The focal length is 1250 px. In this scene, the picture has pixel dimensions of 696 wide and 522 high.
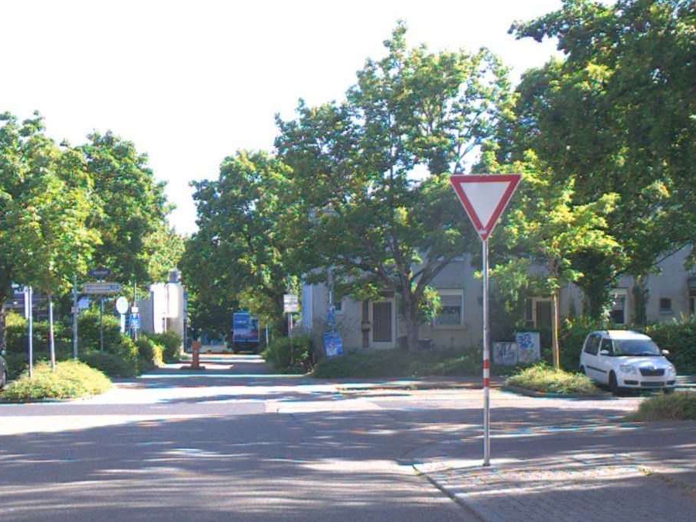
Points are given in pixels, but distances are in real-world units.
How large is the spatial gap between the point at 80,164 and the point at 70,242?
23.6 ft

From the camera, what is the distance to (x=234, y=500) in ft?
38.2

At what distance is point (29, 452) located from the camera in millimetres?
16634

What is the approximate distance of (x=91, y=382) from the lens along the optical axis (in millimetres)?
33242

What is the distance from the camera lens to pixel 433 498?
39.5ft

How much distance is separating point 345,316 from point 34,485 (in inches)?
1541

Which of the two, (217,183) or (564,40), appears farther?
(217,183)

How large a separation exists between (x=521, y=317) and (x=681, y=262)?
718cm

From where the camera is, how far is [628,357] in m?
33.3

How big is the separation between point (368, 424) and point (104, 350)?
2328 centimetres

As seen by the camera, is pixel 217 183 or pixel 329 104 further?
pixel 217 183

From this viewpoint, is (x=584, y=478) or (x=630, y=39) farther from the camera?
(x=630, y=39)

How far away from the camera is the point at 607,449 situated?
15084 millimetres

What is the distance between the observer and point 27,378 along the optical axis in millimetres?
32470

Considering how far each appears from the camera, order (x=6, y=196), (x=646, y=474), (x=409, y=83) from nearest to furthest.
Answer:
(x=646, y=474)
(x=6, y=196)
(x=409, y=83)

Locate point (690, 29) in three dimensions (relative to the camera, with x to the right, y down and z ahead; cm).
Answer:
(466, -300, 1752)

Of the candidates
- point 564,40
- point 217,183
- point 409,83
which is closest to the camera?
point 564,40

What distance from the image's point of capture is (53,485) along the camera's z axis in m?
13.0

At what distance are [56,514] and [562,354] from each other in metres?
32.5

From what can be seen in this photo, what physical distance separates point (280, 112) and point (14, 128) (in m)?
8.71

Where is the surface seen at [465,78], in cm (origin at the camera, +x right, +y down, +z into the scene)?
(373, -554, 4046)

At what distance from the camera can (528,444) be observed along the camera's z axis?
16881 mm

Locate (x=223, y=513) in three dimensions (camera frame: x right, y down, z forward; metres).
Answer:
(-1.08, 2.10, 10.76)
